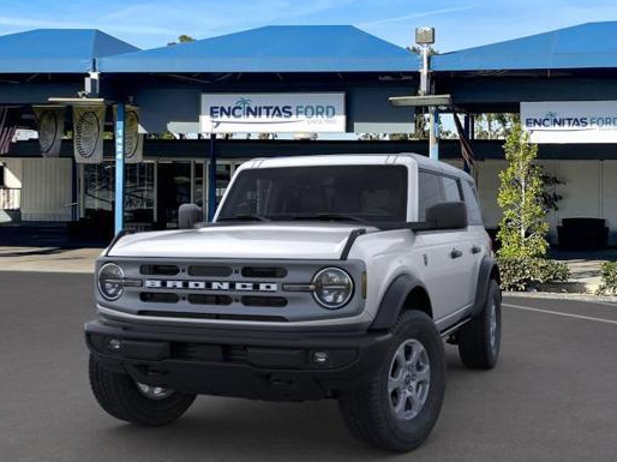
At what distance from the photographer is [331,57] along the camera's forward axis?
1799cm

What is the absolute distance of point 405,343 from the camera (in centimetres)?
492

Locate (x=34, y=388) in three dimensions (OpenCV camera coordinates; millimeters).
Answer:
(-2338, 1340, 6656)

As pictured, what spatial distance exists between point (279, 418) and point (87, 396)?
1708mm

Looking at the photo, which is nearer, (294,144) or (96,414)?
(96,414)

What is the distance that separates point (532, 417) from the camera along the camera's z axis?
5837mm

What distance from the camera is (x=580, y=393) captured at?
6.61 meters

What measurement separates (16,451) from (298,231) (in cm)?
228

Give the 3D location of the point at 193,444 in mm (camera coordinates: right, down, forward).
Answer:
(-754, 1406, 5138)

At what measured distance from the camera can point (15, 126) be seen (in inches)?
960

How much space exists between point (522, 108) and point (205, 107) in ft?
25.6

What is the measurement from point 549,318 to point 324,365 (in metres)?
7.72

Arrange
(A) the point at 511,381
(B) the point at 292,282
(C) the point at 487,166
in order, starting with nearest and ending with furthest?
(B) the point at 292,282, (A) the point at 511,381, (C) the point at 487,166

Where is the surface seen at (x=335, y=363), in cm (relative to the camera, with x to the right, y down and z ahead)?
(15, 72, 427)

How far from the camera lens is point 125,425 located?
5553 mm

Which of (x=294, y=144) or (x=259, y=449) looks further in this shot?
(x=294, y=144)

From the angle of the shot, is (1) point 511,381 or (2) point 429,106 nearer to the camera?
(1) point 511,381

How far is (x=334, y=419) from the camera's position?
574cm

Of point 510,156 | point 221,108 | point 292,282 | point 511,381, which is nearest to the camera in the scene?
point 292,282

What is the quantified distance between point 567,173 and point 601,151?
4.76 feet

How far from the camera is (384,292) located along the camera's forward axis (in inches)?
185

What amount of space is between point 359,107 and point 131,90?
6.07 m

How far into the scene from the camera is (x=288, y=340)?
171 inches
